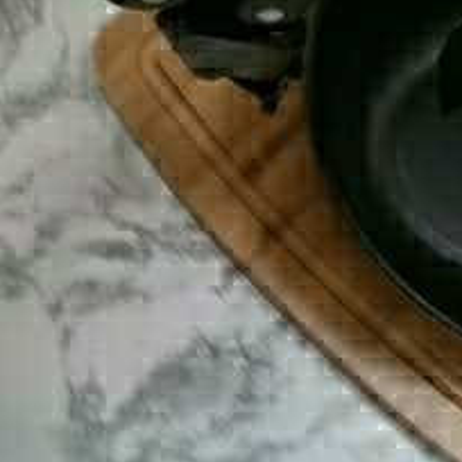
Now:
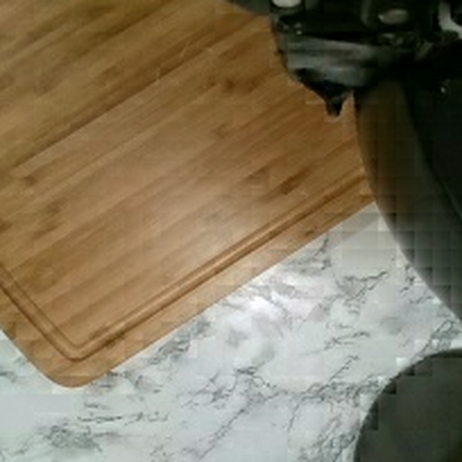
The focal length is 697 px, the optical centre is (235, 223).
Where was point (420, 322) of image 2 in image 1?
out of view
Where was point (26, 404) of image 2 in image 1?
out of view
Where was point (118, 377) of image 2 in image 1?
out of view
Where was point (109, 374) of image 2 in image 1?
out of view
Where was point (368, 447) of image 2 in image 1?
out of view
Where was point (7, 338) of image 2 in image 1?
out of view
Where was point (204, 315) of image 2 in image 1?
out of view
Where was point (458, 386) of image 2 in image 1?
out of view
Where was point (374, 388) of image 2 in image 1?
out of view
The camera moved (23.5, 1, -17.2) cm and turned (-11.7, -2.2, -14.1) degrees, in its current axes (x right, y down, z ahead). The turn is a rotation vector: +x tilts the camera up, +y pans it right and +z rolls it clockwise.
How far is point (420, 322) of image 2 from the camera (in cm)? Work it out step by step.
Match in image 1: out of view, so can't triangulate
Estimated depth ≈ 45.9 cm
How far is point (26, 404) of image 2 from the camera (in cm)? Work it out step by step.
Match in image 1: out of view, so can't triangulate
Estimated depth ≈ 44.7 cm
